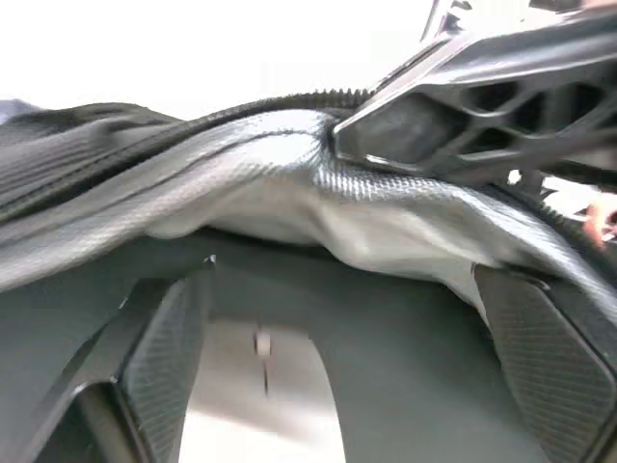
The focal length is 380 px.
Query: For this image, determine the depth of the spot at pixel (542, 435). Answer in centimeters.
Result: approx. 7.5 centimetres
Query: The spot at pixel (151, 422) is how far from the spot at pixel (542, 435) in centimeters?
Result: approx. 7.4 centimetres
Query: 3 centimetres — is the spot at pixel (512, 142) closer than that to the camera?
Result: no
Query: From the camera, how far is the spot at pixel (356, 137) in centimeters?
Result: approx. 7.9 centimetres
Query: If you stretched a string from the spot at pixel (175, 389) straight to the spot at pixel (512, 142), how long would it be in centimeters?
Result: approx. 8.0 centimetres
